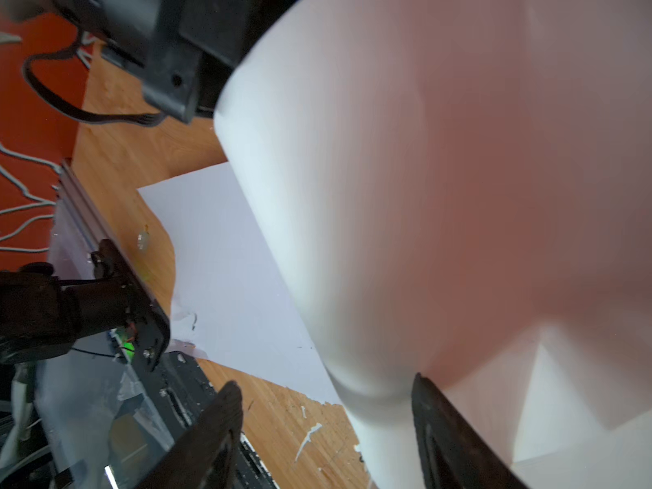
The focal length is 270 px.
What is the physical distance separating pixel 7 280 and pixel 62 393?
419 millimetres

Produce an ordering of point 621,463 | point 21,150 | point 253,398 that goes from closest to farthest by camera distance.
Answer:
point 621,463 < point 253,398 < point 21,150

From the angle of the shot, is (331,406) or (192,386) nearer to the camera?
(331,406)

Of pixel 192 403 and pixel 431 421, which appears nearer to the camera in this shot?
pixel 431 421

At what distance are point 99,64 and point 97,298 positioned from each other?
1.076 feet

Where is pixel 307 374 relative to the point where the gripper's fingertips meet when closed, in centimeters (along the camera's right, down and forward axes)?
(-1.8, 5.7, 14.6)

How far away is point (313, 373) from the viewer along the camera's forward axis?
9.41 inches

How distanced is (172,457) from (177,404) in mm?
352

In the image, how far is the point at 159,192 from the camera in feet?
1.127

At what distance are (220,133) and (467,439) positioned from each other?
0.355ft

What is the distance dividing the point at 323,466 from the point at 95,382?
1.518ft

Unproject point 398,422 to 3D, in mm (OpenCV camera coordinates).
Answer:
(28, 63, 106)

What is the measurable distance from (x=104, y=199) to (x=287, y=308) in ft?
1.232

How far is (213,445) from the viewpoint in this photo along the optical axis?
2.93 inches

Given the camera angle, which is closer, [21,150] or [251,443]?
[251,443]

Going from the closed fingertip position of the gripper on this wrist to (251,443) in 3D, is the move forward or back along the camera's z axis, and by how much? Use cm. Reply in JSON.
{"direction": "forward", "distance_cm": 18.7}

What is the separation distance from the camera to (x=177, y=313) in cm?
33.5

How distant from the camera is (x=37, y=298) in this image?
11.92 inches

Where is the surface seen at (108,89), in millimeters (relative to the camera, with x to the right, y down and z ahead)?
(-320, -212, 400)

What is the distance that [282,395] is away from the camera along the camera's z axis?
0.847 ft

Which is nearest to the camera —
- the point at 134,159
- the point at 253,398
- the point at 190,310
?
the point at 253,398

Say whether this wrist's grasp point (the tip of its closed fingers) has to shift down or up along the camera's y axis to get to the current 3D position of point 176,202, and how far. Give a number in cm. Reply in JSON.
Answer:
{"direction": "up", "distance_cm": 9.5}

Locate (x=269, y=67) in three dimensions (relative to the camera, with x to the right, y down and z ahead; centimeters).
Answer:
(-1.7, -4.9, 8.1)

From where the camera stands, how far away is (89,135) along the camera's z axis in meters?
0.443

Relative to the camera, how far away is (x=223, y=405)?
82 mm

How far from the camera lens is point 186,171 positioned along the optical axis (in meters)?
0.313

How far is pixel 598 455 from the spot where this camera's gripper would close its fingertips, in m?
0.154
